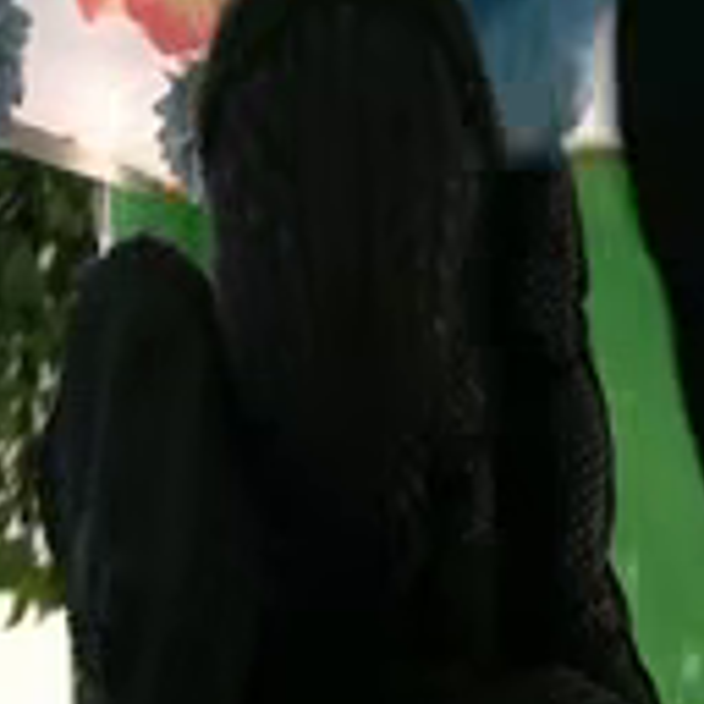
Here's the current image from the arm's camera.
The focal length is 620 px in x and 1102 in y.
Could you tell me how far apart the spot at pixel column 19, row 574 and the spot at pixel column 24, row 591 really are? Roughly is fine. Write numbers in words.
Seven centimetres.
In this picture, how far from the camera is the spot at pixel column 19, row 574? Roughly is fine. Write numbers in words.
Two hundred sixty-seven centimetres.
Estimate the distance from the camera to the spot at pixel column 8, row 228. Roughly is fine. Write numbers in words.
Two hundred sixty-three centimetres.
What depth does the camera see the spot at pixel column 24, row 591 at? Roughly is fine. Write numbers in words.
Two hundred seventy-two centimetres.
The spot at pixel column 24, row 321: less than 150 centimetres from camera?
Nope.
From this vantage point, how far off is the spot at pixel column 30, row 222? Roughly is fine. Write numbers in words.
Two hundred sixty-seven centimetres.
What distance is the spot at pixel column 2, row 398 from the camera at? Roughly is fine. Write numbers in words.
Two hundred sixty-four centimetres.
